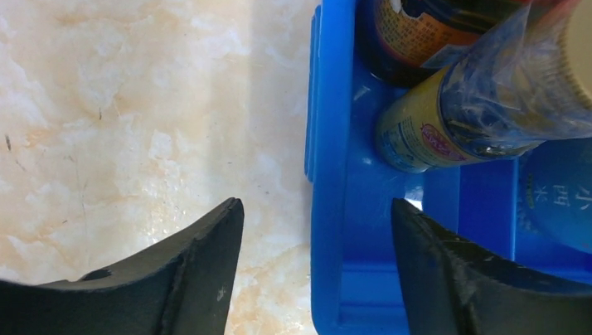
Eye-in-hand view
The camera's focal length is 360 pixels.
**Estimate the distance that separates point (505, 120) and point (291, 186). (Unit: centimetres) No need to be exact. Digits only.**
15

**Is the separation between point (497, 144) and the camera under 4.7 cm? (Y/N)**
N

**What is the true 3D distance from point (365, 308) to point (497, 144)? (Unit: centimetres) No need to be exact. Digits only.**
9

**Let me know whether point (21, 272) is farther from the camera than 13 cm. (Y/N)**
Y

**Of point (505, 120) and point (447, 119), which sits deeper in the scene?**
point (447, 119)

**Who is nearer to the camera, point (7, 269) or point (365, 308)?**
point (365, 308)

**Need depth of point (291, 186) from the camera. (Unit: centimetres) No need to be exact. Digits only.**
22

